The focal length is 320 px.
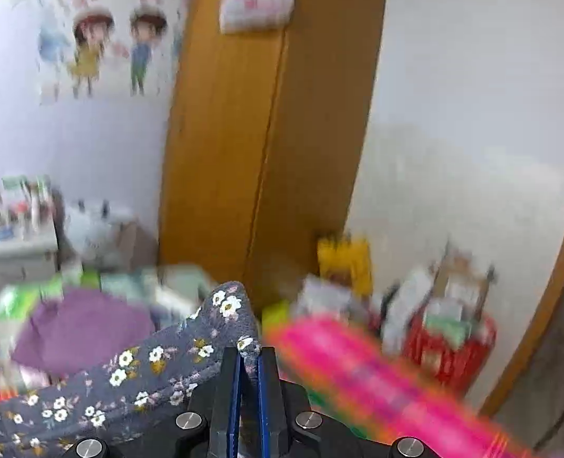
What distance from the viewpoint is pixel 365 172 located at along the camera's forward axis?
1.46 meters

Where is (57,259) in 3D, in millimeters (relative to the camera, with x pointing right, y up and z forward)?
(-826, -87, 1007)

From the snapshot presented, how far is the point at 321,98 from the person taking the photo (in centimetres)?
116.2

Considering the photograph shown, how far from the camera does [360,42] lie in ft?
3.99

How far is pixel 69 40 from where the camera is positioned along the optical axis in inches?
45.26

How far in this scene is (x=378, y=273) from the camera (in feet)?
4.67

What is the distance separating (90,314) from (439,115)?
1356mm

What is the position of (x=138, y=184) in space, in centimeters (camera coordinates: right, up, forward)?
(-76.8, 26.1, 165.9)

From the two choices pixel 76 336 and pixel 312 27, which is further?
pixel 312 27

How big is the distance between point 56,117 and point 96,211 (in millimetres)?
527

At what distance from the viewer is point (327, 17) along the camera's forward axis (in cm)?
104.7

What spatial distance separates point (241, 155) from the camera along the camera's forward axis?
111.4cm

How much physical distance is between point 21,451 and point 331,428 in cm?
17.1

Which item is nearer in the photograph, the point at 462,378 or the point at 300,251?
the point at 462,378

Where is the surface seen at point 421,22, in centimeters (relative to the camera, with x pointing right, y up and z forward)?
(63.9, 94.4, 116.3)

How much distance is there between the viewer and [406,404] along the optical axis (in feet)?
1.32

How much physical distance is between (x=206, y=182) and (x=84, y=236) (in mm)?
627

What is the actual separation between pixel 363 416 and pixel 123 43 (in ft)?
5.89

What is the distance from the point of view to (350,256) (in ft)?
4.46

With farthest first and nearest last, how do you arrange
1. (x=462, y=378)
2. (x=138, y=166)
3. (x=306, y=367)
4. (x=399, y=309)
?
1. (x=138, y=166)
2. (x=399, y=309)
3. (x=462, y=378)
4. (x=306, y=367)

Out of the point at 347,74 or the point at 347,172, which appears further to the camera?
the point at 347,172

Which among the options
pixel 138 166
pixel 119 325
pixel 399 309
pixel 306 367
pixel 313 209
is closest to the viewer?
pixel 306 367

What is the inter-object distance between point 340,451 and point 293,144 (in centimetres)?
114.1
